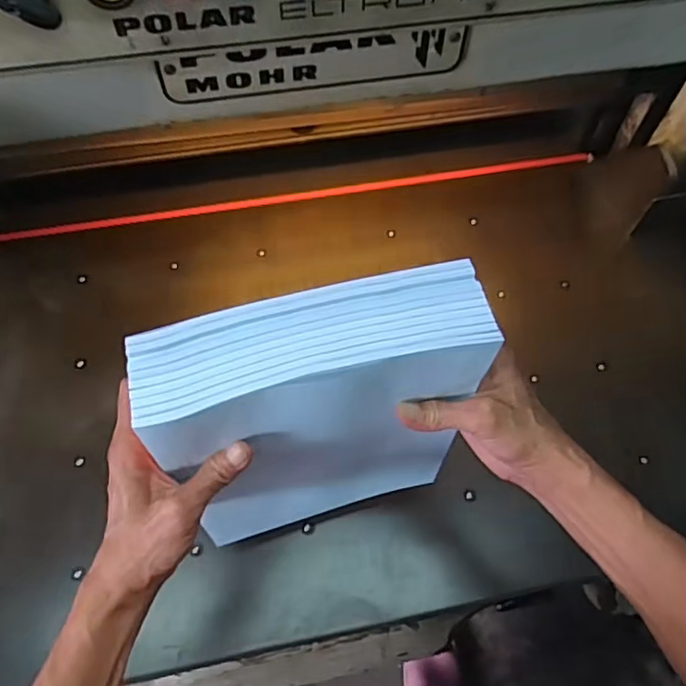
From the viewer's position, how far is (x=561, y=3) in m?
0.422

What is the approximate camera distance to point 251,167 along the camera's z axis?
0.974 metres

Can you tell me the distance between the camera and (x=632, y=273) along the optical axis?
2.584ft

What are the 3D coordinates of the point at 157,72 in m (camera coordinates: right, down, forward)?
(-0.154, -0.225, 0.491)

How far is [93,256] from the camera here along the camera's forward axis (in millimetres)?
759

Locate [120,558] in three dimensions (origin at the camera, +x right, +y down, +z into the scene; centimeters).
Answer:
(-13.6, 13.2, 36.1)

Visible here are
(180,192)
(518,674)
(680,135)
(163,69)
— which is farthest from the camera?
(518,674)

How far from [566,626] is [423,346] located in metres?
1.298

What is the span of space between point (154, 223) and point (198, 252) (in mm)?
66

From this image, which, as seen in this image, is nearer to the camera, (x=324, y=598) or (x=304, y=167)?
(x=324, y=598)

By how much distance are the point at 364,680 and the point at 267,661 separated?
84.8cm

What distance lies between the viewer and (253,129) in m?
0.695

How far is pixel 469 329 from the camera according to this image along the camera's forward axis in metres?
0.354

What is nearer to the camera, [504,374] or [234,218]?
[504,374]

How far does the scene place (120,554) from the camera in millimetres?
362

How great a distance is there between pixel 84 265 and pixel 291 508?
0.440 meters

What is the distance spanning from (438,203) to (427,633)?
538 millimetres

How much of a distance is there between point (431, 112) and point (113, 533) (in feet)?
1.997

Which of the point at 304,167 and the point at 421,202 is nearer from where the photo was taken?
the point at 421,202

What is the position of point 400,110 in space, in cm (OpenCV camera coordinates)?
(7.0, -28.4, 72.1)

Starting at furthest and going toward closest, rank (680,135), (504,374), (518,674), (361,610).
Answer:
(518,674) → (680,135) → (361,610) → (504,374)

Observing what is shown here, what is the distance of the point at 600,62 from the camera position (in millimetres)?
571

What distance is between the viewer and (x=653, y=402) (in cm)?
78.1
